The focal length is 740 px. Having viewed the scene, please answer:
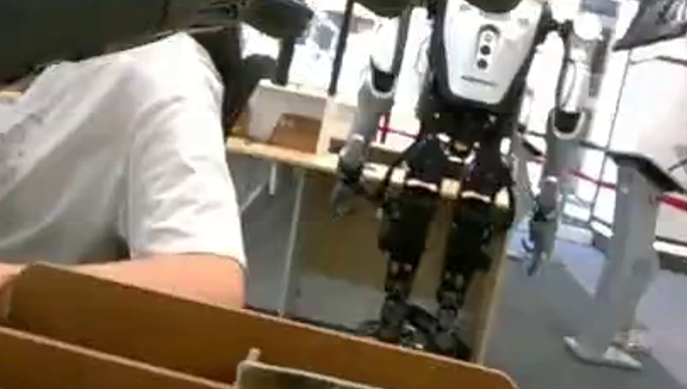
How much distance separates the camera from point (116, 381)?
23.6 cm

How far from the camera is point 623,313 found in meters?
3.348

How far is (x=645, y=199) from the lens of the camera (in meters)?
3.308

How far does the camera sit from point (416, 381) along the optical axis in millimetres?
249

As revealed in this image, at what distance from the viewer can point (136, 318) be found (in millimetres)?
259

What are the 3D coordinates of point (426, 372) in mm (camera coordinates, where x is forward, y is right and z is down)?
(249, 28, 60)

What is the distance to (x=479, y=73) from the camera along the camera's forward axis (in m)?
1.843

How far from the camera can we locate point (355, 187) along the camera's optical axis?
2139mm

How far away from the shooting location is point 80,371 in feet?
0.779

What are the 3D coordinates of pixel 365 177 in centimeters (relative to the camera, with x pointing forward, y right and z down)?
(215.5, 6.8, -5.0)

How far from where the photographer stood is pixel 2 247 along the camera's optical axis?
30.85 inches
